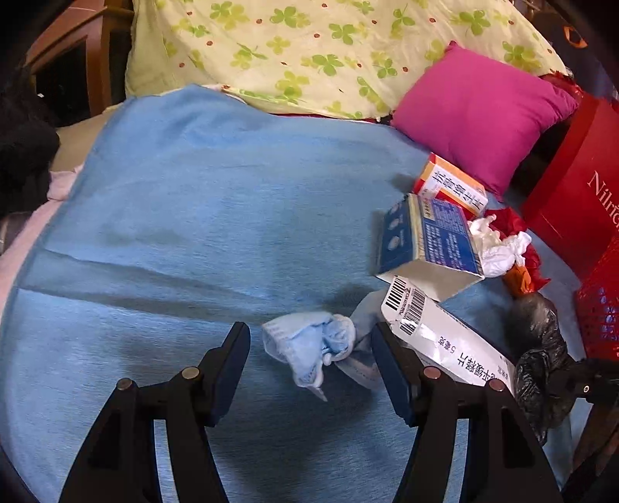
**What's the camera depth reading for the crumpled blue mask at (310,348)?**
103 mm.

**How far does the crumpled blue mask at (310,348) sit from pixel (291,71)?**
731 mm.

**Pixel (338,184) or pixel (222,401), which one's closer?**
Pixel (222,401).

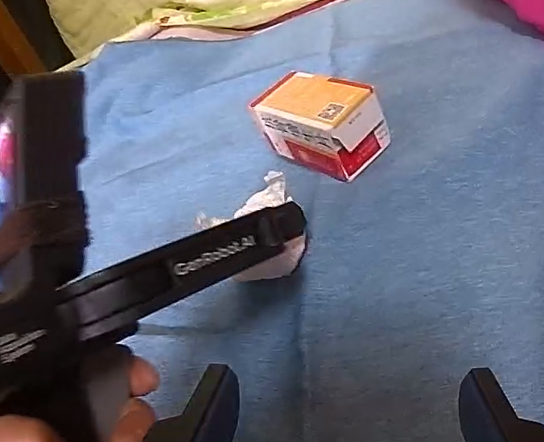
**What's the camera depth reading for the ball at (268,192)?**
286 mm.

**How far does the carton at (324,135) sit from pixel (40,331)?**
210 mm.

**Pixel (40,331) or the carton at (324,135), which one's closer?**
Pixel (40,331).

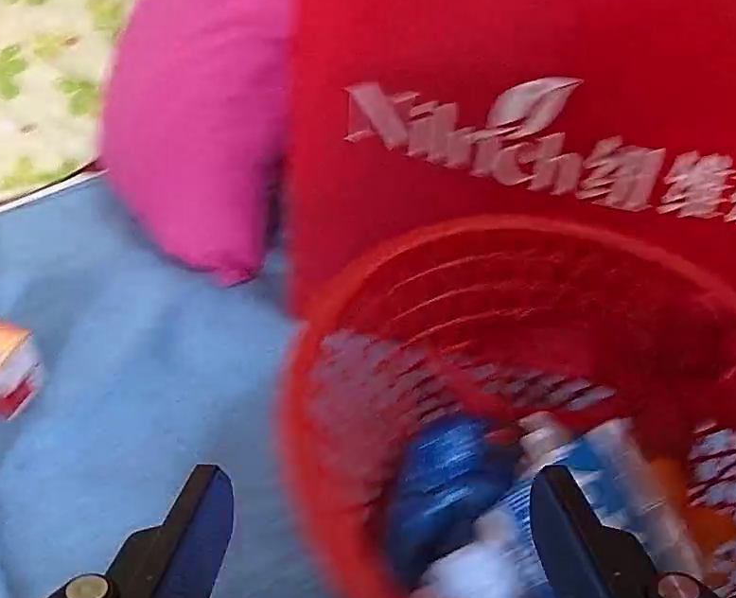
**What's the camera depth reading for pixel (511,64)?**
256 mm.

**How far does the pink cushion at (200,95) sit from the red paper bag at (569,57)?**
308 mm.

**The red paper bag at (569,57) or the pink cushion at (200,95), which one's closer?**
The red paper bag.

